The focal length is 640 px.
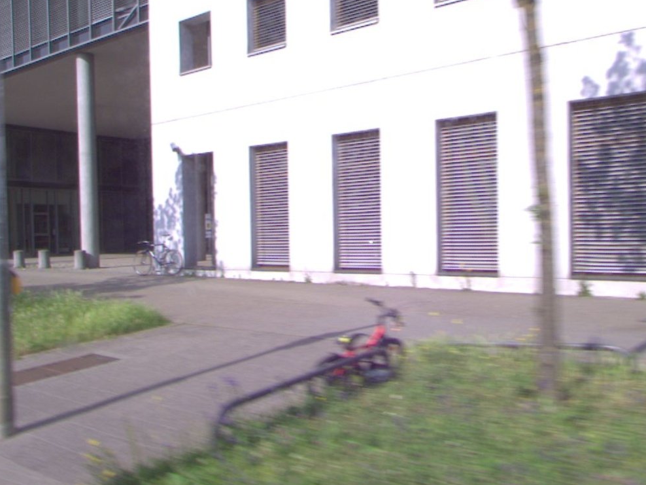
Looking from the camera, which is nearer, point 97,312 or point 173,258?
point 97,312

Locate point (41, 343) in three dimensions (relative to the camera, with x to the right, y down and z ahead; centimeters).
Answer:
(-340, 120, 825)

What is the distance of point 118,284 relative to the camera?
15.9 m

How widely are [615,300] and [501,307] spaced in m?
1.96

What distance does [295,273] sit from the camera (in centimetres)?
1505

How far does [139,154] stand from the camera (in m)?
42.6

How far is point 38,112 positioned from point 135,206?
369 inches

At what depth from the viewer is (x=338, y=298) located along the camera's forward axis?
39.5 feet

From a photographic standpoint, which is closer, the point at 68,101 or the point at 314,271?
the point at 314,271

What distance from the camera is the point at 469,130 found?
1257 centimetres

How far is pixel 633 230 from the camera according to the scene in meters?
10.1

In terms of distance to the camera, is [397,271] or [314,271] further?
[314,271]

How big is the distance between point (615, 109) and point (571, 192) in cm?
149

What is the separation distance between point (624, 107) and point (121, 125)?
32846 millimetres

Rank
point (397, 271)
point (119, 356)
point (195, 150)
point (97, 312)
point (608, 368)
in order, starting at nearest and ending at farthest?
point (608, 368) < point (119, 356) < point (97, 312) < point (397, 271) < point (195, 150)

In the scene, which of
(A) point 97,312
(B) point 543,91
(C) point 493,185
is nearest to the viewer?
(B) point 543,91

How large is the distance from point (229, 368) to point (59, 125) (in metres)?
35.7

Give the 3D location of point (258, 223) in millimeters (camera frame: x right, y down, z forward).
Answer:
(-1559, -456, 16204)

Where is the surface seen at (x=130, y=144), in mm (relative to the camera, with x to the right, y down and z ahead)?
(-12029, -5945, 42232)

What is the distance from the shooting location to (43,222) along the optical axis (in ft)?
127

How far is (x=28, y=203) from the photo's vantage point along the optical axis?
4306 cm

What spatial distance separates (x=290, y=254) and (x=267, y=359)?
8306mm

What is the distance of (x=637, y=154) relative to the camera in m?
10.0
